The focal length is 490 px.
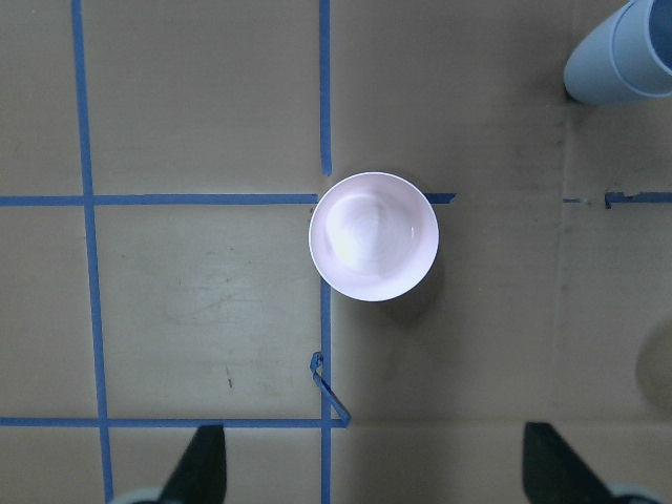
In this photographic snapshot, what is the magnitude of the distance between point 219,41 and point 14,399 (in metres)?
0.437

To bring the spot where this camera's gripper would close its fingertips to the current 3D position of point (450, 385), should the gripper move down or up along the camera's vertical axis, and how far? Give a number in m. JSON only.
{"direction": "down", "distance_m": 0.084}

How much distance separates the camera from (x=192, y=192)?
19.27 inches

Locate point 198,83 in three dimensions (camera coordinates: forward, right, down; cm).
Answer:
(47.4, -13.8, -16.4)

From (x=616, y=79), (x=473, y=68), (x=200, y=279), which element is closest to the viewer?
(x=616, y=79)

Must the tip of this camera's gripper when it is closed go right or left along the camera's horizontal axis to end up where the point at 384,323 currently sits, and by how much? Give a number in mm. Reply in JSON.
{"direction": "right", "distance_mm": 34}

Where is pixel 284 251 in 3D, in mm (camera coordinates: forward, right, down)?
(496, -58, 0)

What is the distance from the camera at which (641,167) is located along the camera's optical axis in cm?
47.9

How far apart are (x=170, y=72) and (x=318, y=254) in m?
0.229

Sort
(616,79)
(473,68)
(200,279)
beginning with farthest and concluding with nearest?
(200,279)
(473,68)
(616,79)

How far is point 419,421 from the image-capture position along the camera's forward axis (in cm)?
51.9

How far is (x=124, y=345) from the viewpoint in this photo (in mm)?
513

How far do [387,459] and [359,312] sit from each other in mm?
167

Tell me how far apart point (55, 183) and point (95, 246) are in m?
0.074

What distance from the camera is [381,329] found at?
0.506 m

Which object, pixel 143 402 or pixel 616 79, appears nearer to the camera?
pixel 616 79

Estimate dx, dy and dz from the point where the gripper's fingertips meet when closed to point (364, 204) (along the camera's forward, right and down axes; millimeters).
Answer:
(323, 12, -105)

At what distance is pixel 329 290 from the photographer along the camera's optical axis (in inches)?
19.73

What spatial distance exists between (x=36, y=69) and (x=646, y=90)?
544 millimetres

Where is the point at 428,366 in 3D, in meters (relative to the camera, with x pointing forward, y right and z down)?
(0.510, 0.093, 0.122)

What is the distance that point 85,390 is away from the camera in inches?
20.48

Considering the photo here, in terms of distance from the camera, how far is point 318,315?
1.657 feet

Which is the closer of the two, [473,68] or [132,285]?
[473,68]

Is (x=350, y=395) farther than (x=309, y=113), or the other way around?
(x=350, y=395)

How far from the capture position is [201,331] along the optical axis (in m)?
0.509

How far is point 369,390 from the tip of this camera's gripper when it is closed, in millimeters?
366
